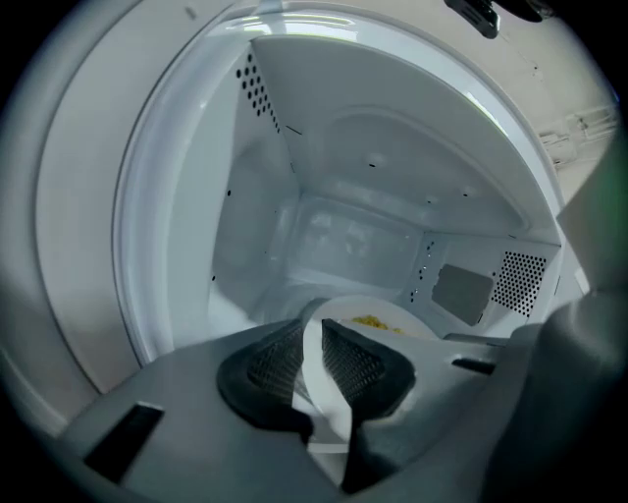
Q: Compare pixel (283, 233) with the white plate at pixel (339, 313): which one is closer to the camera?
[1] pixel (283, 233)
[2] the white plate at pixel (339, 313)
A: 2
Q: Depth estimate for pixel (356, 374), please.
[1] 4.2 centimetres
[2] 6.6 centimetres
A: 2
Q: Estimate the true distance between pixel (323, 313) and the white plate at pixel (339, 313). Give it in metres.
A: 0.016 metres
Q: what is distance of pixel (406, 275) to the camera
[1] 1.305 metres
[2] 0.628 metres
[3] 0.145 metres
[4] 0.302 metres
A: 4
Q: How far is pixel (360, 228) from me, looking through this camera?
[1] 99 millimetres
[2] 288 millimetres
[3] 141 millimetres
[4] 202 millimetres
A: 2
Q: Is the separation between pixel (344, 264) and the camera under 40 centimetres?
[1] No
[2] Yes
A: 2
